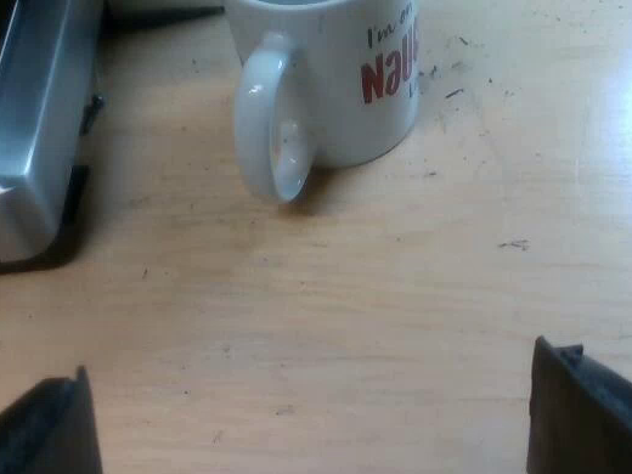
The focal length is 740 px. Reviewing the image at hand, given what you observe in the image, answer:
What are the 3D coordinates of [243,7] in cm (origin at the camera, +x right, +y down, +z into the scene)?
(-2.8, -8.8, 29.0)

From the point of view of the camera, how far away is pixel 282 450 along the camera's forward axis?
28.1cm

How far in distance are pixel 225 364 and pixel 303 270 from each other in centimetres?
5.4

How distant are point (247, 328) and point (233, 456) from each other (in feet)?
0.180

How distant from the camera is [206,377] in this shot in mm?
303

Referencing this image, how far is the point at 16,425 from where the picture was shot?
0.083 m

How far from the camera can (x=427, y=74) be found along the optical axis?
15.05 inches

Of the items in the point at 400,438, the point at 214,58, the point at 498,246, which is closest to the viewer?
the point at 400,438

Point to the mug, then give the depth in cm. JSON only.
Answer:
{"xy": [338, 72], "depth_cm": 30.4}

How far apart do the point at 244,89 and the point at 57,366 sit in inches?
5.68

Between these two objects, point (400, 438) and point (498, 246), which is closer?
point (400, 438)

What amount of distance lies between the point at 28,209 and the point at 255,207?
3.94 inches

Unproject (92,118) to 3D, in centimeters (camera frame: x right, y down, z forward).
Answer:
(-11.9, -6.3, 39.7)

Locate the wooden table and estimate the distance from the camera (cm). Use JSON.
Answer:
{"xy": [615, 144], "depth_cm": 34.0}

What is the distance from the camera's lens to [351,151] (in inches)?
13.57

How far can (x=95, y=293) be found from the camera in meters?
0.335

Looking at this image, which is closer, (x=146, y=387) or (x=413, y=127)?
(x=146, y=387)

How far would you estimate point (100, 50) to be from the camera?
0.429m

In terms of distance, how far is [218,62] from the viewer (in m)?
0.410
